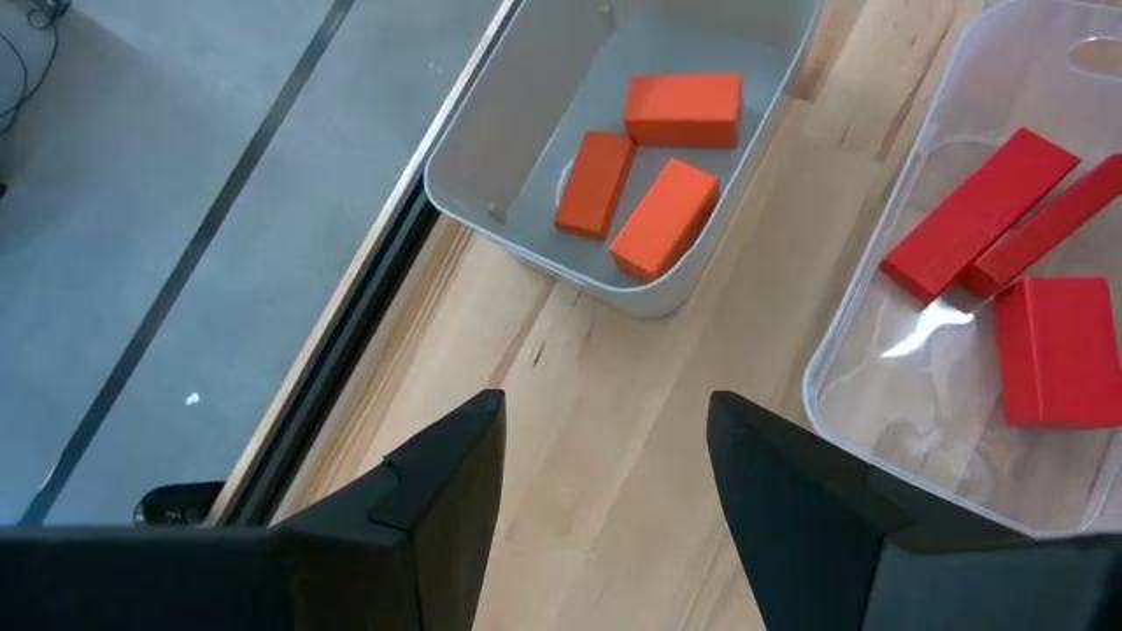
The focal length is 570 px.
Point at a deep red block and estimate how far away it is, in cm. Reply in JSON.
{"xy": [991, 200], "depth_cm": 26.2}
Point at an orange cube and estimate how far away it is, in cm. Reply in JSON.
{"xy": [663, 226], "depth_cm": 29.3}
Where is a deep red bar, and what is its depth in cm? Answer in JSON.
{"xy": [1049, 226], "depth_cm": 25.1}
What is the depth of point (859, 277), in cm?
28.8
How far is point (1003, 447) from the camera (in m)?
0.255
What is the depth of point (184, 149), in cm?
174.8
